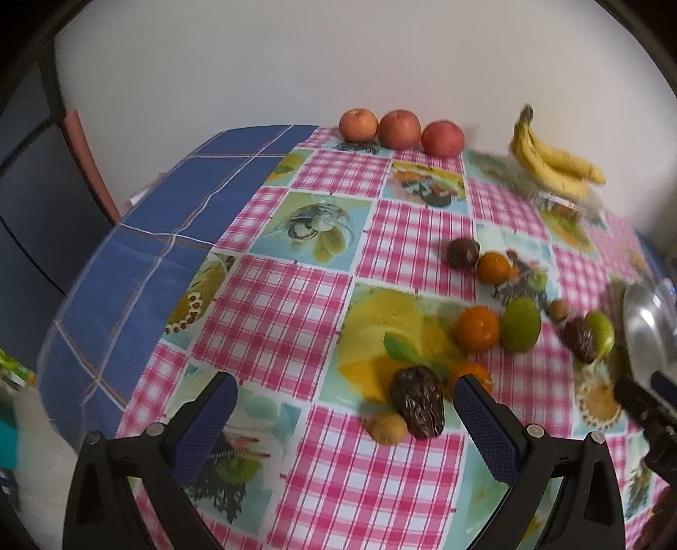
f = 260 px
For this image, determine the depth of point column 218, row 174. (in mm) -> 376 millimetres.
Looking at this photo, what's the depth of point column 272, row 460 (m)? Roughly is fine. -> Depth: 0.16 metres.
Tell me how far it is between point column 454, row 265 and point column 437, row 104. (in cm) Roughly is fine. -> The distance is about 37 centimetres.
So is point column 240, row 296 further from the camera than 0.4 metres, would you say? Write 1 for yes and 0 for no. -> 0
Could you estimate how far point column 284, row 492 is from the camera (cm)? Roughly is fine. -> Approximately 14 centimetres.
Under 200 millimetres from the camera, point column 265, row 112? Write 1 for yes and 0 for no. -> 0
